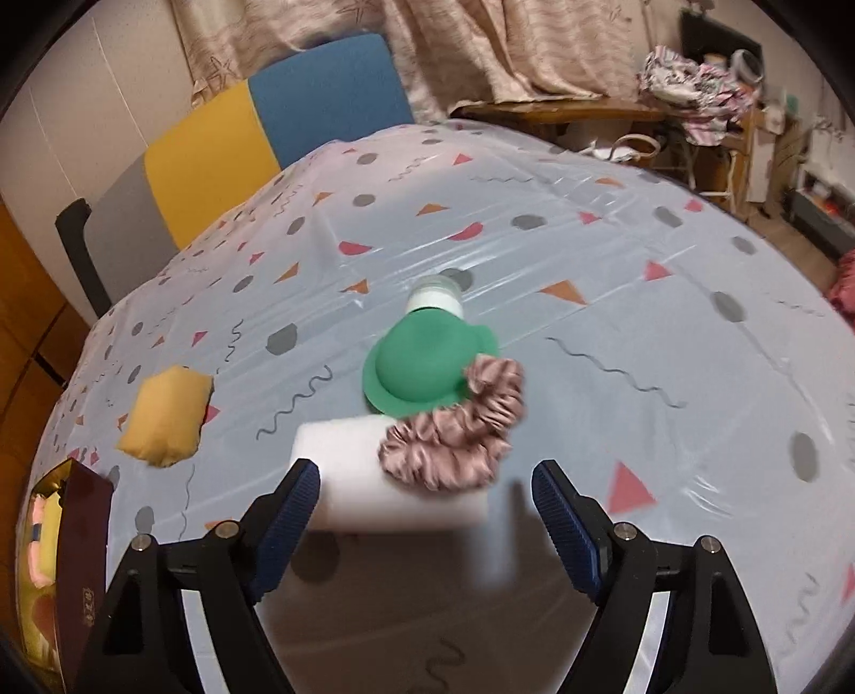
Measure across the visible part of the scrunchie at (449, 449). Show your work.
Actual size ≈ 5.8 cm
Opposite edges: (405, 483), (521, 388)
Apparent size = √((521 - 405)² + (483 - 388)²) = 150 px
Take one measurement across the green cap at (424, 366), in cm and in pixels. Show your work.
Actual size ≈ 6.1 cm
Opposite edges: (390, 416), (458, 318)
Apparent size = √((458 - 390)² + (416 - 318)²) = 119 px
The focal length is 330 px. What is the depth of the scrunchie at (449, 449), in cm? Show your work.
Depth = focal length · actual size / apparent size = 330 · 5.8 / 150 = 12.8 cm
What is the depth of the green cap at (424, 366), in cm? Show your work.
Depth = focal length · actual size / apparent size = 330 · 6.1 / 119 = 16.9 cm
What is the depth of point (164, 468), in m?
0.198
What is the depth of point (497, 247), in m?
0.253
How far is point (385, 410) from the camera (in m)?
0.164
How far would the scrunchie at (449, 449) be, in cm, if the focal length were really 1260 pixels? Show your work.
Depth = focal length · actual size / apparent size = 1260 · 5.8 / 150 = 48.7 cm
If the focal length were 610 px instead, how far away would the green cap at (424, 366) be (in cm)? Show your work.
Depth = focal length · actual size / apparent size = 610 · 6.1 / 119 = 31.3 cm
